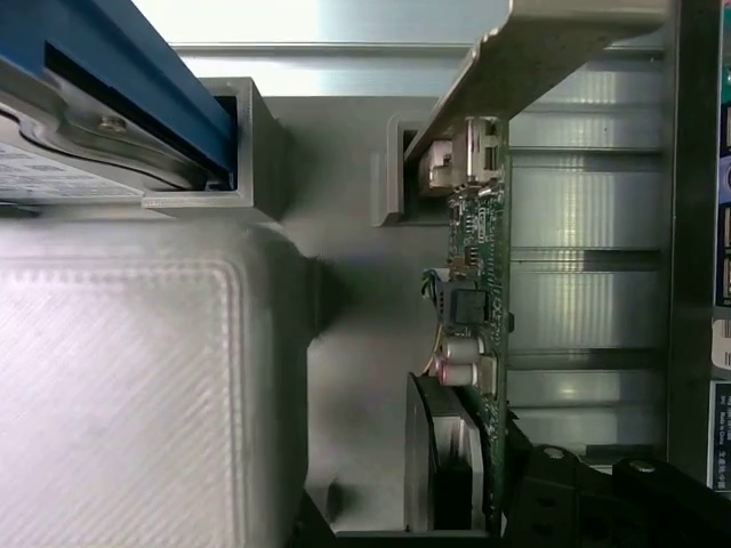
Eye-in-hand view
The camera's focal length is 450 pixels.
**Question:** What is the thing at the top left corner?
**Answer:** It is a blue object with a metal bracket, sitting in a grey slot.

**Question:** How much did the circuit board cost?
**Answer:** Can't tell from the photo

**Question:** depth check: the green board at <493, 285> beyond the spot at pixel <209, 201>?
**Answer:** No.

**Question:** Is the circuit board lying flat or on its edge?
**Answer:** Standing on its edge

